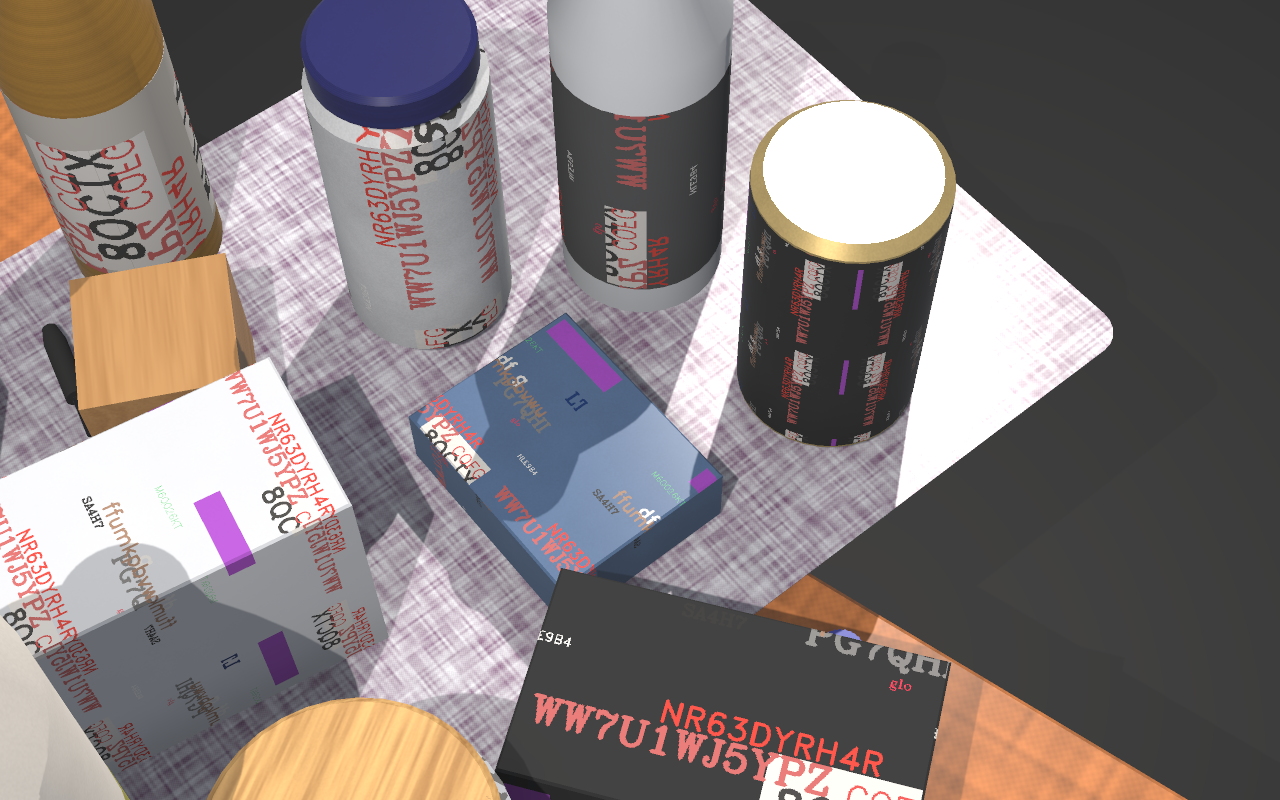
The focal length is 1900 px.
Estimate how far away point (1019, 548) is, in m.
1.431
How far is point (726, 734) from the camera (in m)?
0.557
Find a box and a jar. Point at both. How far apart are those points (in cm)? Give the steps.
Box: pixel (566, 461), depth: about 65.8 cm
Jar: pixel (409, 165), depth: about 61.9 cm
Offset in the image plane: about 11.0 cm
Depth offset = 65.8 - 61.9 = 3.9 cm
Distance = sqrt(offset in the image plane^2 + depth offset^2) = sqrt(11.0^2 + 3.9^2) = 11.7 cm
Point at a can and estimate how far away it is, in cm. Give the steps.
Position in the image: (840, 269)
Edges: (744, 253), (933, 293)
Apparent size = sqrt((933 - 744)^2 + (293 - 253)^2) = 193 px
True size: about 6.4 cm
Distance = focal length * true size / apparent size = 1900 * 6.4 / 193 = 63.0 cm
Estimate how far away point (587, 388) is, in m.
0.673
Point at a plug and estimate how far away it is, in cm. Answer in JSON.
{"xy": [62, 364], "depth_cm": 70.4}
